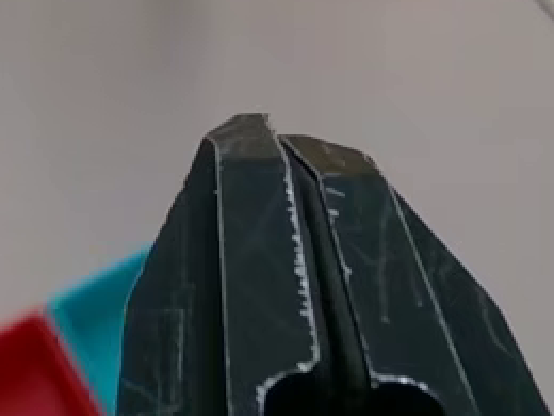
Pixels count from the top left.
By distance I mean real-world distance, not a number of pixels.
Q: How far does the point at (307, 246) sit from the point at (43, 312)?
A: ~160mm.
Q: how far is the point at (337, 370) from the point at (314, 329) in real life
A: ~3mm.
Q: Can you tell how far the point at (442, 380) is from the camera?
A: ~62mm.
Q: Looking at this photo, what's the depth of the point at (331, 310)?
A: ~66mm.
Q: Say whether the point at (314, 329) is located less than 30mm from the camera that shot this. True or false?
A: False.
Q: What's the depth of the point at (43, 312) in this frame?
A: ~216mm.
